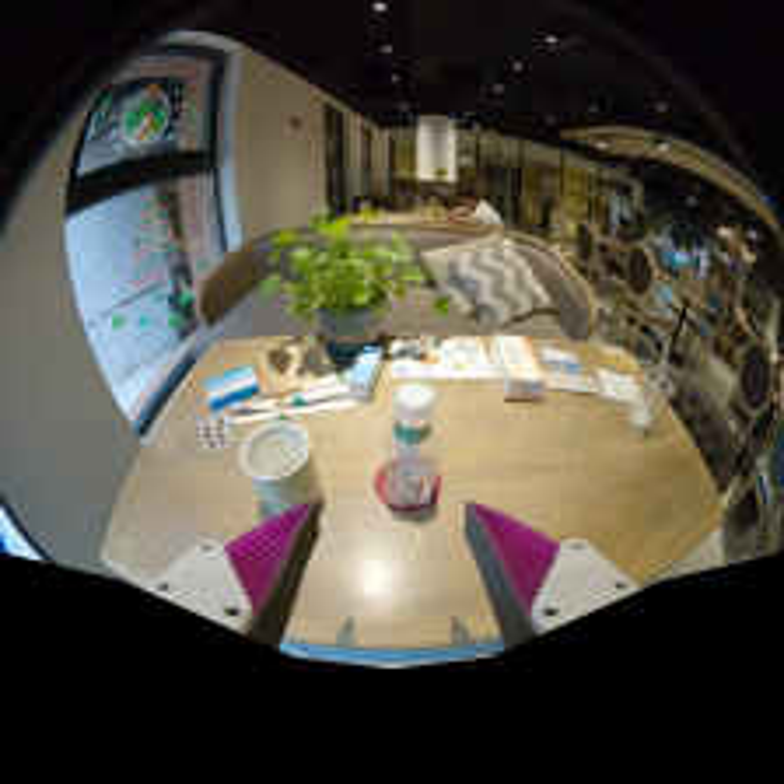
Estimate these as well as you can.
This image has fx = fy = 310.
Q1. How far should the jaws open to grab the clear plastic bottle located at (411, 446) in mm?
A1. 51 mm

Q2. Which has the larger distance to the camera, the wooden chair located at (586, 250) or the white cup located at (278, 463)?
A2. the wooden chair

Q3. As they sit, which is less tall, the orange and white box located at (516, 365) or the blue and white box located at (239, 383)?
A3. the blue and white box

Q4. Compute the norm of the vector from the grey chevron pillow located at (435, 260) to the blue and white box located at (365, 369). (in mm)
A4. 1053 mm

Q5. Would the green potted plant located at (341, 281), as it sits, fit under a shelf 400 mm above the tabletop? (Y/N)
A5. Y

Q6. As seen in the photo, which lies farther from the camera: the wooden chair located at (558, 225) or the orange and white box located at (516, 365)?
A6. the wooden chair

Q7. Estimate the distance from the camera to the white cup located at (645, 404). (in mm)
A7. 443 mm

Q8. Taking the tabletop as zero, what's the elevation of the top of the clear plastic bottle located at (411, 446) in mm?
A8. 169 mm

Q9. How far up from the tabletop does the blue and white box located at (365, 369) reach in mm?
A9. 39 mm

